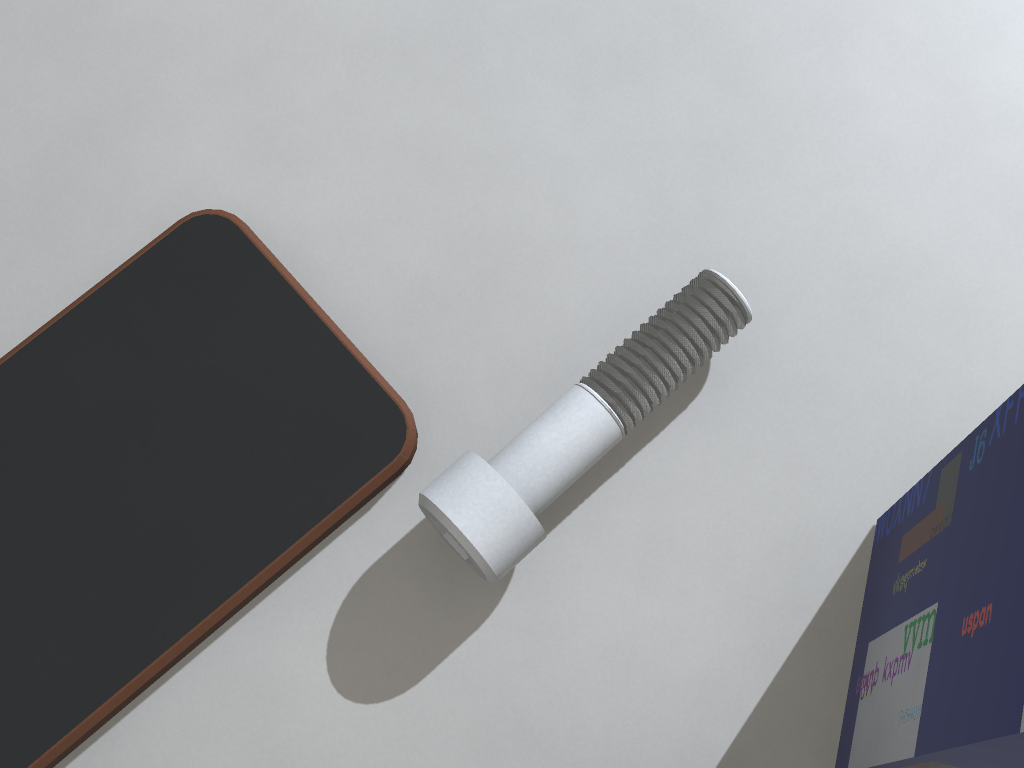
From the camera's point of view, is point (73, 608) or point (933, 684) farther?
point (73, 608)

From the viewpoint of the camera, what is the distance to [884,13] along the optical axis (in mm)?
371

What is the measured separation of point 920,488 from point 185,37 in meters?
0.203

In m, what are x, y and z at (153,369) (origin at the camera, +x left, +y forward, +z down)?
(0.079, 0.338, -0.003)

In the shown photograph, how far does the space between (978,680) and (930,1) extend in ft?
0.667

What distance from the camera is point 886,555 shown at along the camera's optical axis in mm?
315

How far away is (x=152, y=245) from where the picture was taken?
0.346 m

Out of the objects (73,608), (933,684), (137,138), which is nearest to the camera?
(933,684)

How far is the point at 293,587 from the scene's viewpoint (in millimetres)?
332

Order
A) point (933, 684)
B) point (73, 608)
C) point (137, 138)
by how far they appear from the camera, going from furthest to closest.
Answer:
point (137, 138)
point (73, 608)
point (933, 684)

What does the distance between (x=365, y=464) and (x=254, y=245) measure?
0.057 metres

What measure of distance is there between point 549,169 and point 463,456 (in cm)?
7.8

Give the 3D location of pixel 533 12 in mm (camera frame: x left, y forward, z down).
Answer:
(-5, 372, -90)

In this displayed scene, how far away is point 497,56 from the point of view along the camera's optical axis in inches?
14.50

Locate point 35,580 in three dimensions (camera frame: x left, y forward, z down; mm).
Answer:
(101, 325, 41)

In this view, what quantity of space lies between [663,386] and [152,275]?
11.7 centimetres

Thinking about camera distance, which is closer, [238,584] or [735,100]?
[238,584]

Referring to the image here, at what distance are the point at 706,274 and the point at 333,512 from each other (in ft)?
0.314

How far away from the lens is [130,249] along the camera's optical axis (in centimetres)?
35.5

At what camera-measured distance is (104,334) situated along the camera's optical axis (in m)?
0.340

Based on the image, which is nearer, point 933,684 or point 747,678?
point 933,684

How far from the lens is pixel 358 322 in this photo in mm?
349

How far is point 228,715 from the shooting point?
1.064ft
